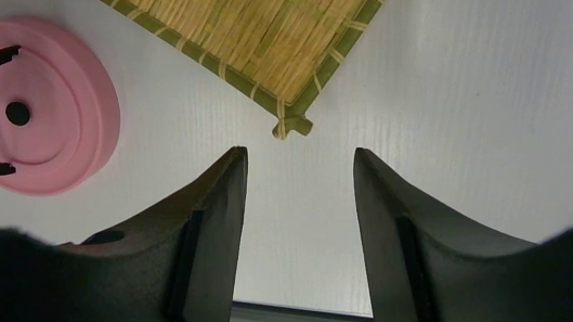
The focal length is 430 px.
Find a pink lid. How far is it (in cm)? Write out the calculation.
Location: (46, 106)
Opposite edges: (23, 18), (53, 193)
Span in the image = √((53 - 23)² + (193 - 18)²) = 178 px
Actual span ≈ 12.0 cm
Depth = focal length · actual span / span in the image = 430 · 12.0 / 178 = 29.0 cm
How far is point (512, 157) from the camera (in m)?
0.260
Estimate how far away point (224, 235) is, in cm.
10.8
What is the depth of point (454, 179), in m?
0.269
